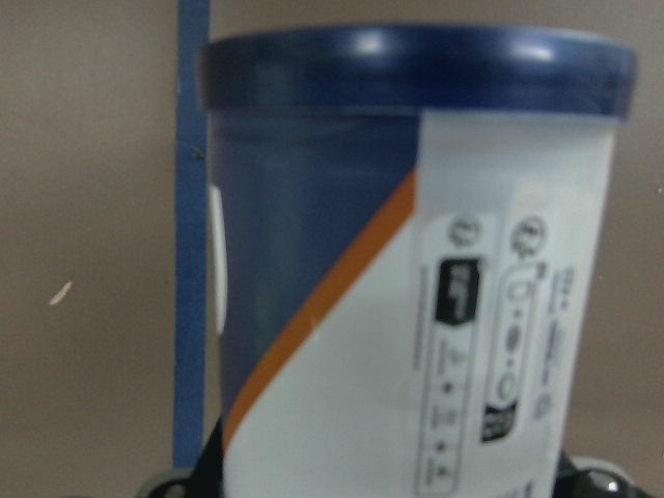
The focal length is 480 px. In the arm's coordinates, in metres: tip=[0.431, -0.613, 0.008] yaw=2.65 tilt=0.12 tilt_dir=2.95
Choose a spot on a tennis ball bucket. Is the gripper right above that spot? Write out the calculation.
Tennis ball bucket: at (415, 260)
Going straight down, the gripper lands at: (364, 411)
Gap right in the picture ≈ -0.007 m (measured parallel to the ground, though from here the point appears right of the landing spot)
Gap up in the picture ≈ 0.061 m
Picture right, in the arm's axes = (cos(yaw), sin(yaw)) = (cos(2.65), sin(2.65)) = (-0.882, 0.472)
Picture up, in the arm's axes = (-sin(yaw), cos(yaw)) = (-0.472, -0.882)
Move = gap right × picture right + gap up × picture up = -0.007 × (-0.882, 0.472) + 0.061 × (-0.472, -0.882) = (-0.023, -0.057) m
New position = tip + move = (0.431, -0.613) + (-0.023, -0.057) = (0.408, -0.670) m
Distance to move = √((-0.023)² + (-0.057)²) = 0.061 m
Lined up (within 0.02 m)? 0.061 ≥ 0.02, so no
